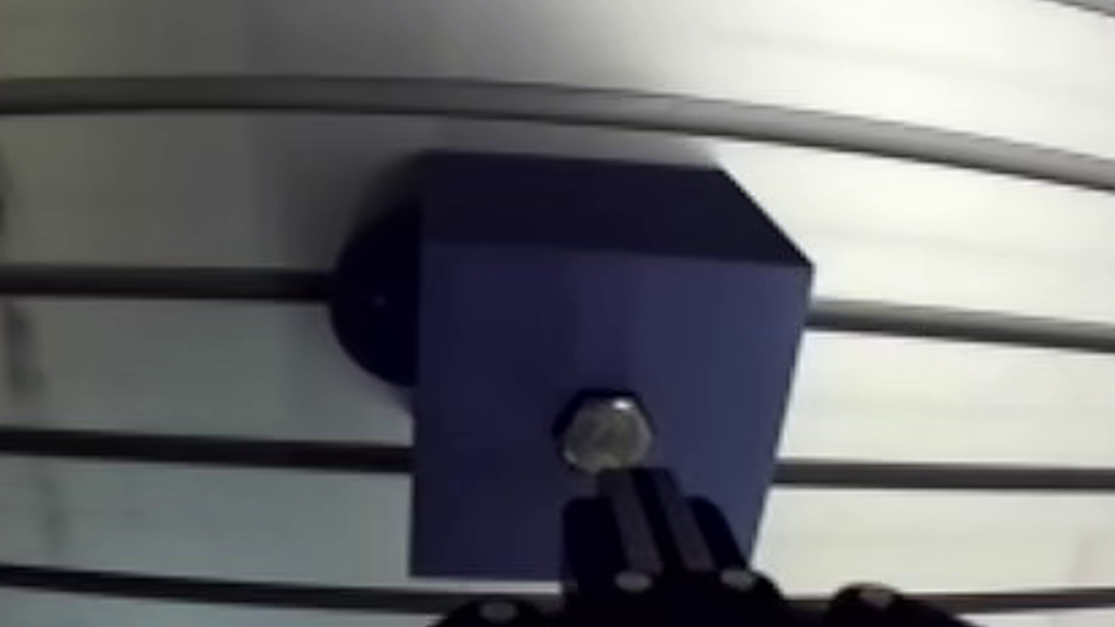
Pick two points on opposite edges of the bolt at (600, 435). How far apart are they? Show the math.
Physical span ≈ 1.8 cm
Endpoints: (560, 435), (652, 435)
Apparent span = 652 - 560 = 92 px
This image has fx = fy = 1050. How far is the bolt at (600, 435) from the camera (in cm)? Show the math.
Distance = focal length * physical span / apparent span = 1050 * 1.8 / 92 = 20.5 cm
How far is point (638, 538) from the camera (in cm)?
15.2
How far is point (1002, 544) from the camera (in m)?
0.31
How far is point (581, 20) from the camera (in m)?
0.23
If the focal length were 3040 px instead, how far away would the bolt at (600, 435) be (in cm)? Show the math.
Distance = focal length * physical span / apparent span = 3040 * 1.8 / 92 = 59.5 cm
